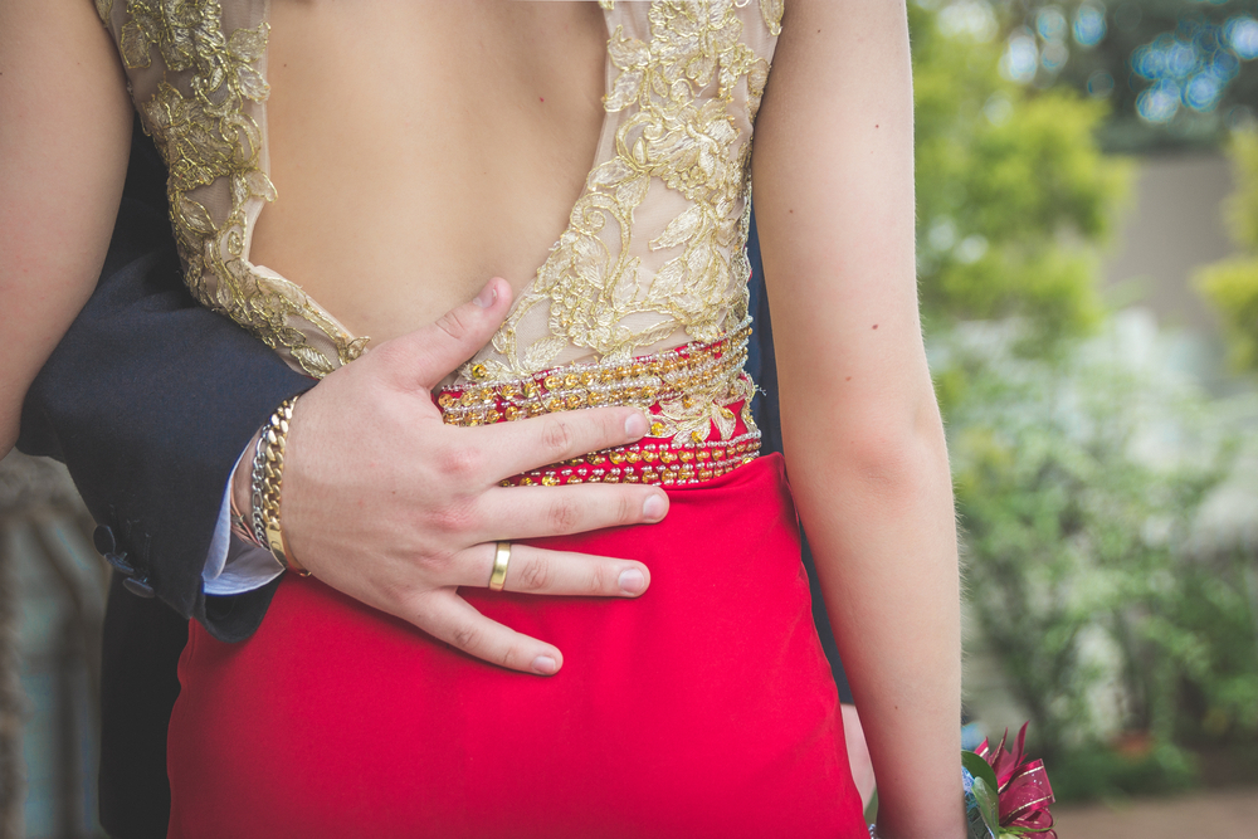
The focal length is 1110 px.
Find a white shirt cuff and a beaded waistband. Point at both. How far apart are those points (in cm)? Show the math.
White shirt cuff: pixel (235, 555), depth: about 54.9 cm
Beaded waistband: pixel (644, 383), depth: about 52.9 cm
Gap in the image plane: about 21.9 cm
Depth gap = 54.9 - 52.9 = 2.0 cm
Straight-line distance = sqrt(gap in the image plane^2 + depth gap^2) = sqrt(21.9^2 + 2.0^2) = 22.0 cm
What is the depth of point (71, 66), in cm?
50.7
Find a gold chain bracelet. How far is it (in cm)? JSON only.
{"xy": [276, 483], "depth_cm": 50.6}
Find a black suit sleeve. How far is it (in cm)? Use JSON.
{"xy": [157, 409], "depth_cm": 50.4}
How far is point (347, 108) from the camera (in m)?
0.501
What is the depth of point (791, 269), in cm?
53.8
